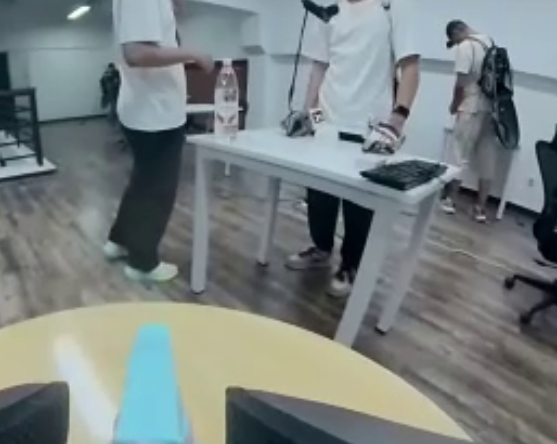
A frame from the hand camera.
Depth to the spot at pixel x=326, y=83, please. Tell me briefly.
1.64 m, roughly.

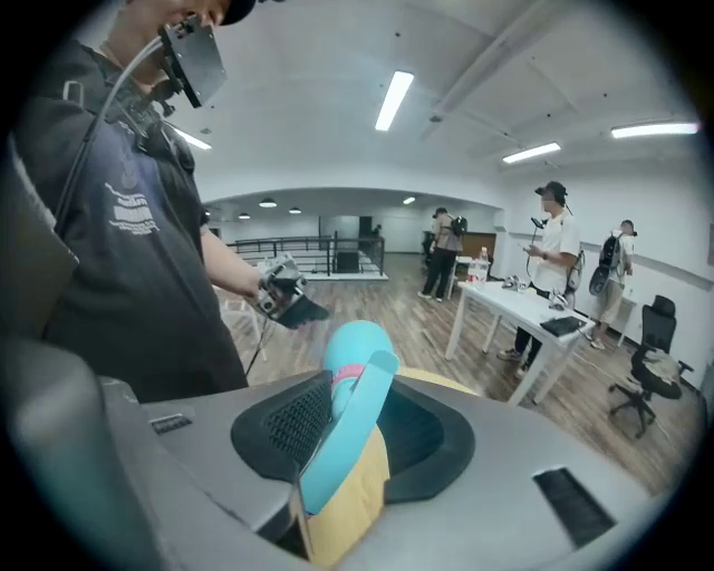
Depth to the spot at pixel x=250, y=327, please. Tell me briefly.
2.11 m, roughly.

